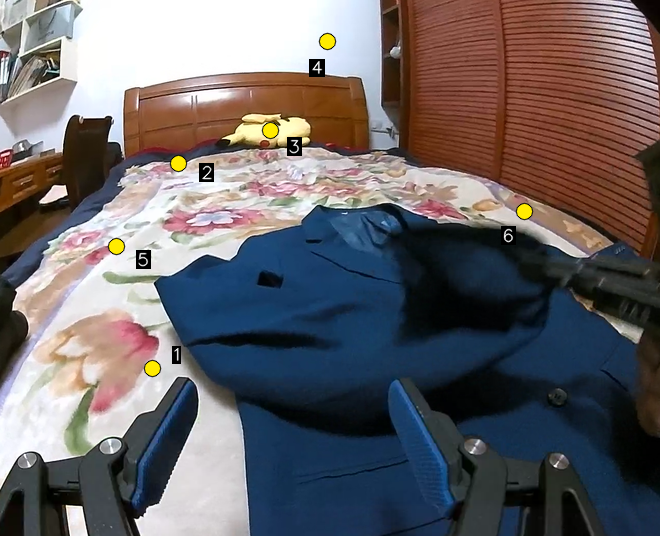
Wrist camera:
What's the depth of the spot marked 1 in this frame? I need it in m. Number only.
0.22

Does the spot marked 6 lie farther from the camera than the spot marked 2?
no

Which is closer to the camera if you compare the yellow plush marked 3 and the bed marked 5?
bed

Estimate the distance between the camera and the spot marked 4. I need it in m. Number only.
1.61

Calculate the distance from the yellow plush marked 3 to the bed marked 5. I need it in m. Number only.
1.18

